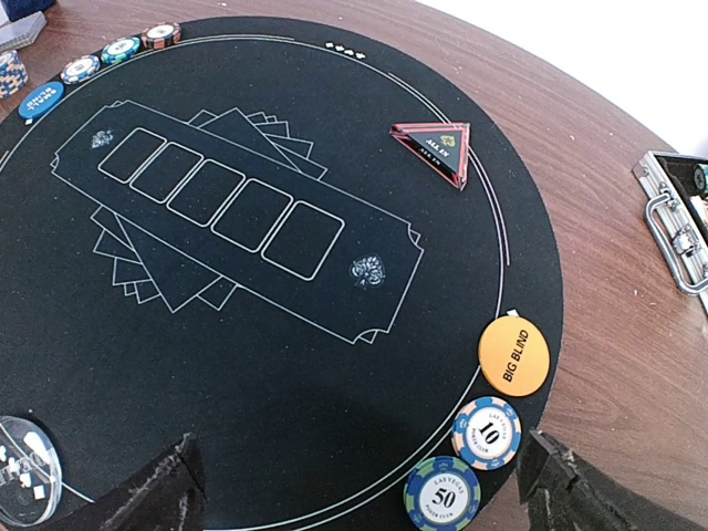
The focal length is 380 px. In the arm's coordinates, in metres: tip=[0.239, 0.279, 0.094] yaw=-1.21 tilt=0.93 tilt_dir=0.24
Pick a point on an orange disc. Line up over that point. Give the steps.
Orange disc: at (514, 356)
Where the gripper would land: (338, 459)
Gap right in the image ~ 0.102 m
Gap up in the image ~ 0.052 m
Image right, in the arm's axes = (cos(yaw), sin(yaw)) = (cos(-1.21), sin(-1.21)) = (0.353, -0.936)
Image up, in the arm's axes = (-sin(yaw), cos(yaw)) = (0.936, 0.353)
Move = gap right * image right + gap up * image up = 0.102 * (0.353, -0.936) + 0.052 * (0.936, 0.353) = (0.085, -0.077) m
New position = tip + move = (0.239, 0.279) + (0.085, -0.077) = (0.324, 0.202) m
Distance to move = sqrt(0.085**2 + (-0.077)**2) = 0.115 m
Lined up to begin with (within 0.02 m)? 0.115 >= 0.02, so no
